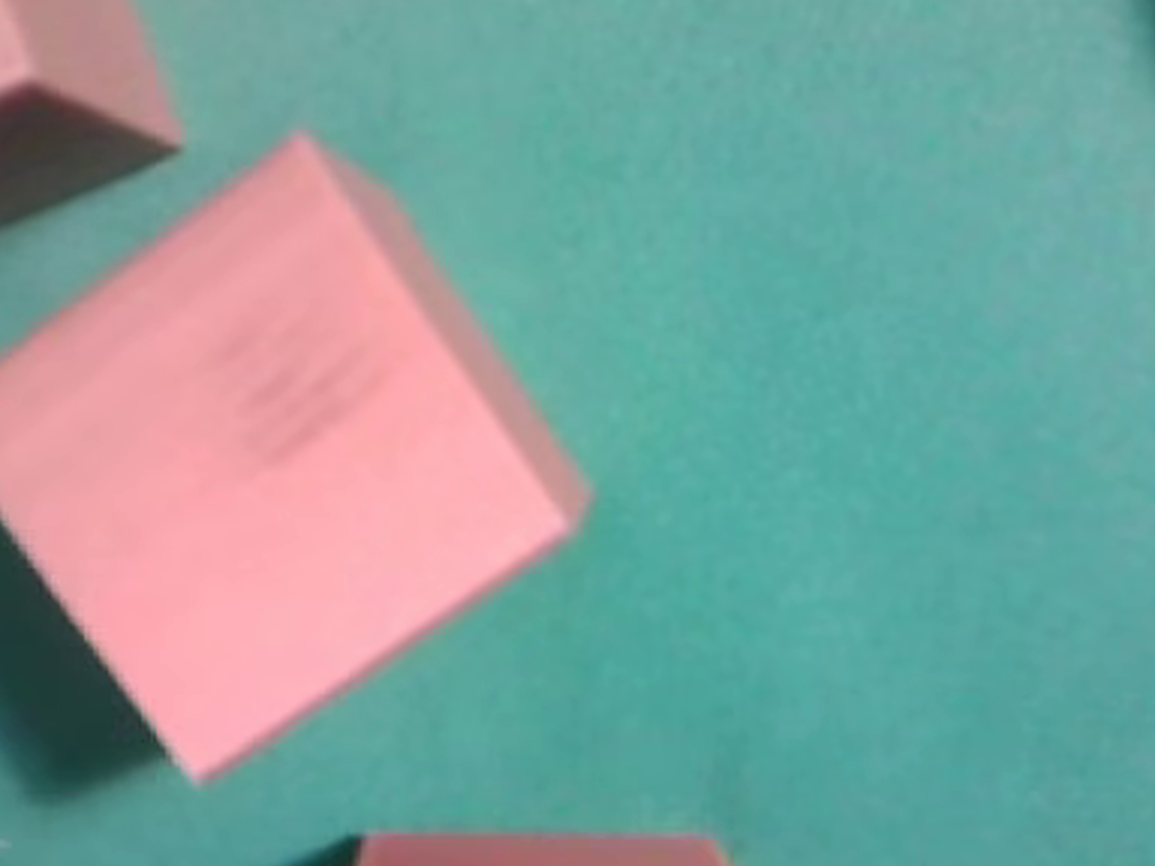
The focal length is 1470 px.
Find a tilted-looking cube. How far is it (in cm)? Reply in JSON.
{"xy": [254, 443], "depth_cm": 9.4}
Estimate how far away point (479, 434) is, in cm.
9.2
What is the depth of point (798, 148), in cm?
11.6
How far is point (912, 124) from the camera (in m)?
0.115
